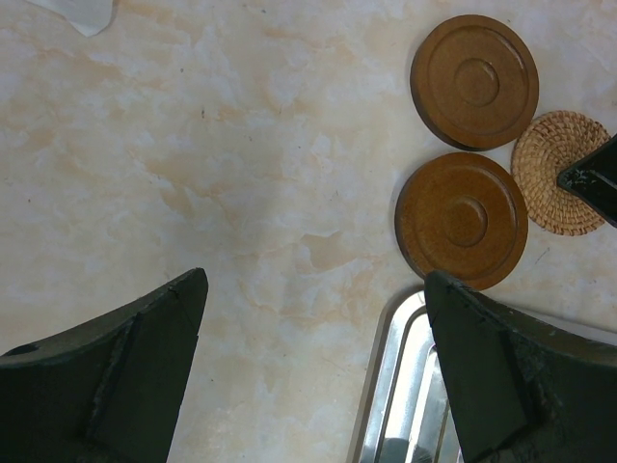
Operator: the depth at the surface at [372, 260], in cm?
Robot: 28.8 cm
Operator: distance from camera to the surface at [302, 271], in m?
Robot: 0.278 m
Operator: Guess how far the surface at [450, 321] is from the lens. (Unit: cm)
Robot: 12.1 cm
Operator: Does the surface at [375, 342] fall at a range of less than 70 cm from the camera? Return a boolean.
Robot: true
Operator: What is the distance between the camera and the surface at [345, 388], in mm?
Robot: 280 mm
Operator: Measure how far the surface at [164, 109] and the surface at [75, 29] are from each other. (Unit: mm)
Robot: 79 mm
